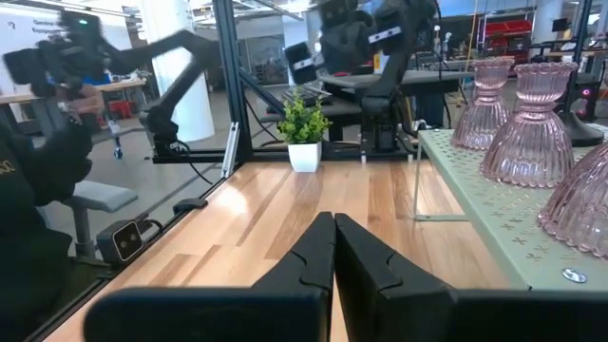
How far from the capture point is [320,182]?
63.6cm

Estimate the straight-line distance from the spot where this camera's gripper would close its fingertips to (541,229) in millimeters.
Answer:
154

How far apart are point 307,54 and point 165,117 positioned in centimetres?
49.6

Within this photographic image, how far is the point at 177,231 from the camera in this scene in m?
0.49

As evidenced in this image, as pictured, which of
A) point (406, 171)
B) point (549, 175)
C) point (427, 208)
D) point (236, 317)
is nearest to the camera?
point (236, 317)

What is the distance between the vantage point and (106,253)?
0.40 metres

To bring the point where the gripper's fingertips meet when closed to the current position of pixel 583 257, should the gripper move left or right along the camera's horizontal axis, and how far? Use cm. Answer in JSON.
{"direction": "right", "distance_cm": 13.4}

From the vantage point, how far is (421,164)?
681mm

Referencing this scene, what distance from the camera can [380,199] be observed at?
1.787ft

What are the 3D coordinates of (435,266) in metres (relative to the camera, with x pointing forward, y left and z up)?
(0.368, -0.156, -0.111)

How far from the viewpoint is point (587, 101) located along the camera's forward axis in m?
3.32

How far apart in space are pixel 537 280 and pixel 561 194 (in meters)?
0.06

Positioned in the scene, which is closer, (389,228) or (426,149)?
(426,149)

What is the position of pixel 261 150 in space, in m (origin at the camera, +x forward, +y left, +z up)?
(0.828, 0.114, 0.061)

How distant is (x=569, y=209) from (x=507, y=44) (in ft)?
17.76

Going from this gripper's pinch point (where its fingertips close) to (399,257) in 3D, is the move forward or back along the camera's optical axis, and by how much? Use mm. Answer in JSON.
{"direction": "back", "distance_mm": 37}

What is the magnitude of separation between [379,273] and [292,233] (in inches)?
15.93

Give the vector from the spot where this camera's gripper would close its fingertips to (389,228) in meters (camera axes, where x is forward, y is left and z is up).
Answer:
(0.346, -0.114, -0.062)

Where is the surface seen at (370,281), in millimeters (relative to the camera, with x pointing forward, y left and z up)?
(65, -14, -23)

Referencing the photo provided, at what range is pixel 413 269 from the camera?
6.6 centimetres

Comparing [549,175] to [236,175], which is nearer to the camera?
[549,175]

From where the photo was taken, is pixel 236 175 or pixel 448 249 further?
pixel 236 175

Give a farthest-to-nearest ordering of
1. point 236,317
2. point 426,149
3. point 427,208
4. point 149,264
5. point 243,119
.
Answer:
point 243,119, point 427,208, point 149,264, point 426,149, point 236,317

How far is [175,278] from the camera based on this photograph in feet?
1.25

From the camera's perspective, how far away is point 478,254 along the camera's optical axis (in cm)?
38.2

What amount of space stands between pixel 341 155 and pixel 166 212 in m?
0.41

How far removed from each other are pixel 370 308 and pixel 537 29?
5716 millimetres
